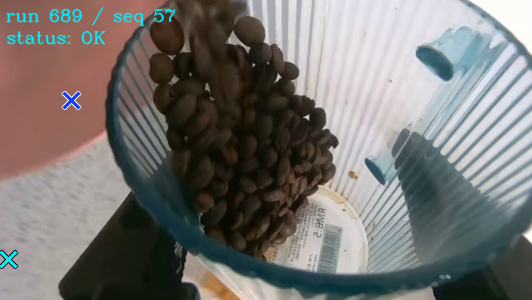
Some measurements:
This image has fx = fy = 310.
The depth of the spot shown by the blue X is 0.12 m.
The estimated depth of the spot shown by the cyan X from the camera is 0.21 m.
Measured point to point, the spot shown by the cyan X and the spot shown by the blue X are 0.16 m apart.
